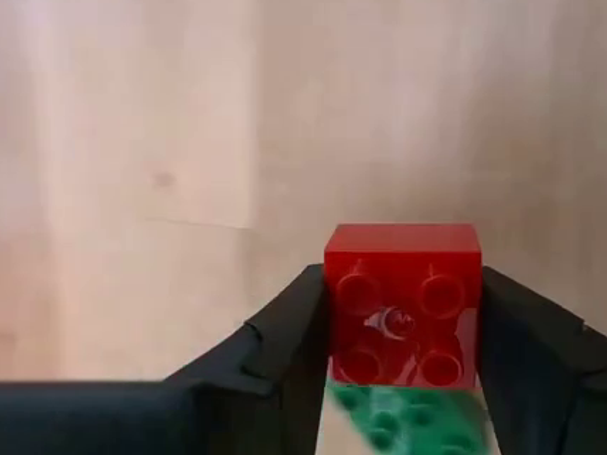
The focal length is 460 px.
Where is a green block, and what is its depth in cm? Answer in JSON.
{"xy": [420, 424], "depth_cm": 13.8}
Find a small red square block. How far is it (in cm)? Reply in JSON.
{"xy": [401, 267], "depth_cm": 9.1}
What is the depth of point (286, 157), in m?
0.155
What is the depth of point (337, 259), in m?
0.093
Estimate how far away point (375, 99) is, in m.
0.144
